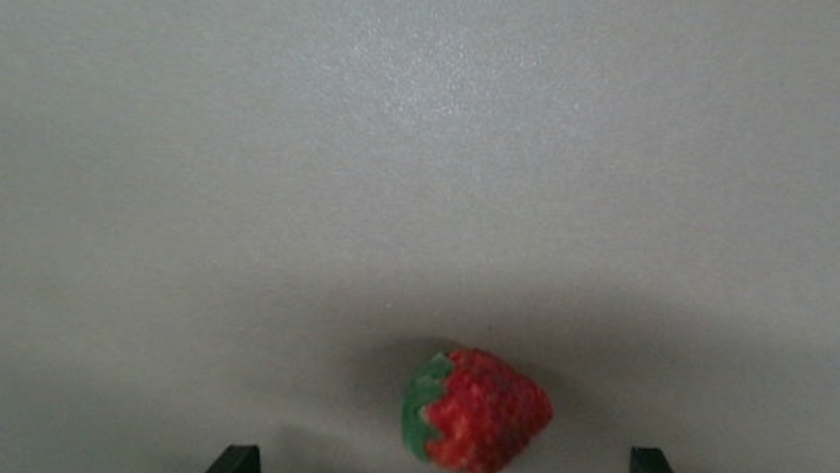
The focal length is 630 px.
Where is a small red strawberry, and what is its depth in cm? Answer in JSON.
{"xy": [473, 411], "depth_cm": 14.7}
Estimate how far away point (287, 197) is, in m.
0.172
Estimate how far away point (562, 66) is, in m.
0.168
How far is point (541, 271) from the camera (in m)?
0.170
